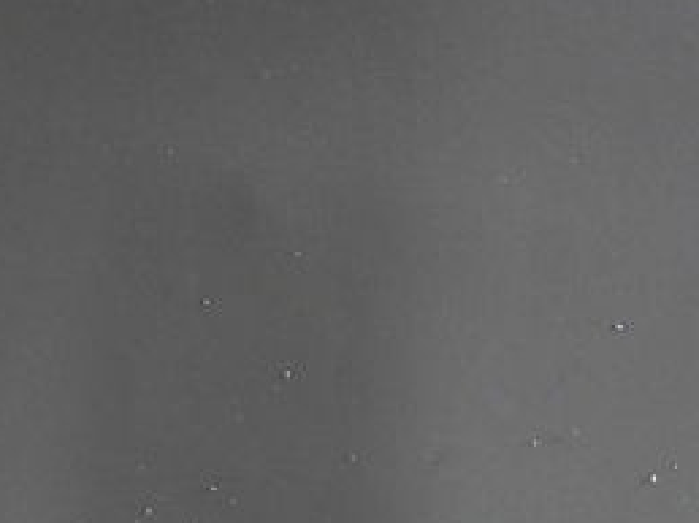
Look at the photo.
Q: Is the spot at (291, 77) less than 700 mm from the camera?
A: Yes
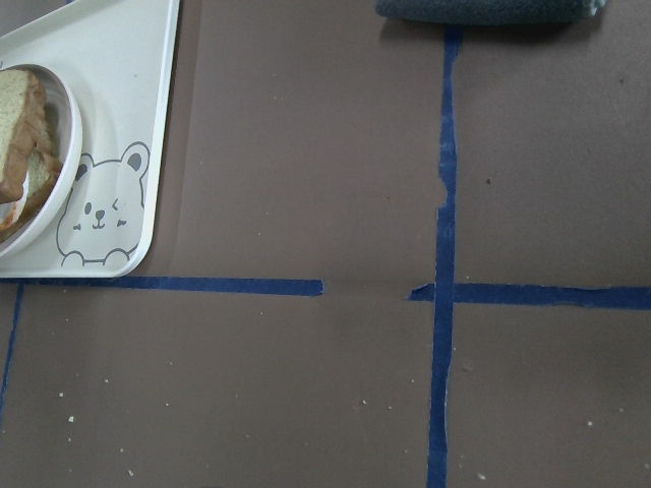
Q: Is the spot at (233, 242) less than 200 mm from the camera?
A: No
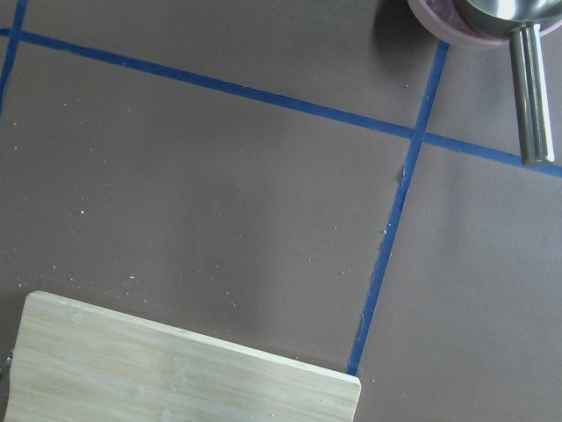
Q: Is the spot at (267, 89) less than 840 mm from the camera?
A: Yes
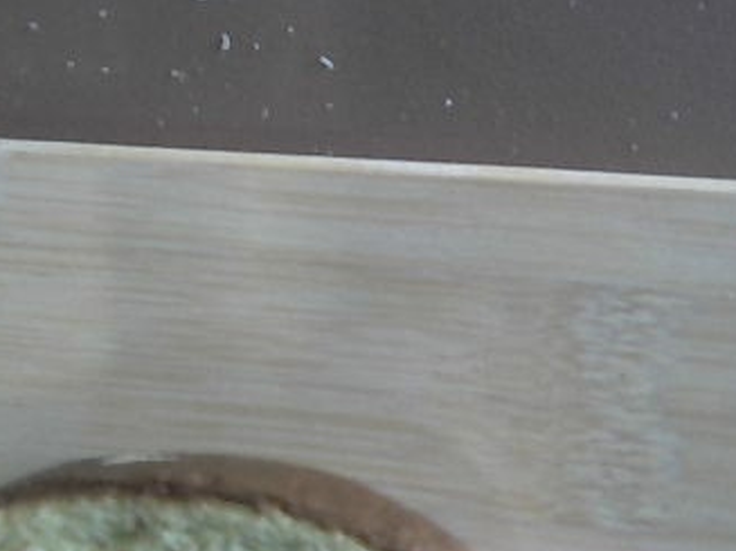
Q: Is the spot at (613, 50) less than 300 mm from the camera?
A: Yes
